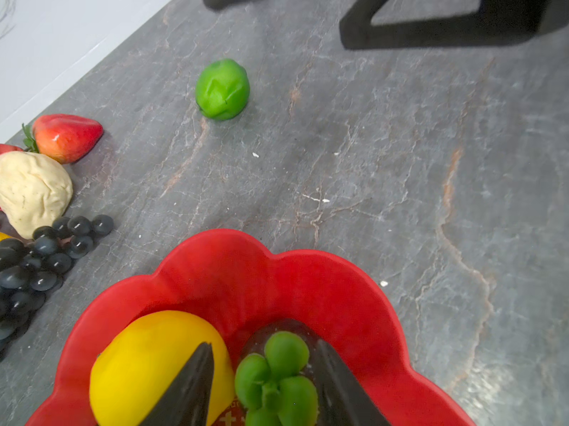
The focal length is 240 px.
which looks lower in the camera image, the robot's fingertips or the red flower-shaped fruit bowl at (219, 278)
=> The robot's fingertips.
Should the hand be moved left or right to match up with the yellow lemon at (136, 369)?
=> Left.
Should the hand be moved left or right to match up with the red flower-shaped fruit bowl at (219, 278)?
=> Left.
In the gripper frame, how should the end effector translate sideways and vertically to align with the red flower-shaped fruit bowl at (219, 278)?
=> 3.5 cm left, 3.2 cm down.
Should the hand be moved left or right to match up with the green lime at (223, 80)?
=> Left.
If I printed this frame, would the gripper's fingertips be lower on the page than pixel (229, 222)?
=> Yes.
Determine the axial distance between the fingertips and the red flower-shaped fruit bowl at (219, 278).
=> 7.6 cm.
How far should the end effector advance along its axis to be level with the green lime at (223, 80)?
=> 21.9 cm.
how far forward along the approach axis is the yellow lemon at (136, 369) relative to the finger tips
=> 1.7 cm.
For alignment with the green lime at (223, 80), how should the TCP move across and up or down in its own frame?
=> 4.4 cm left, 9.3 cm up.
